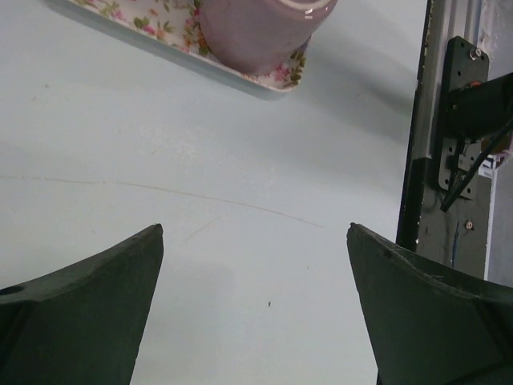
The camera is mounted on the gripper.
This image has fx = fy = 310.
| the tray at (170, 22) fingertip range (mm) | 210 |
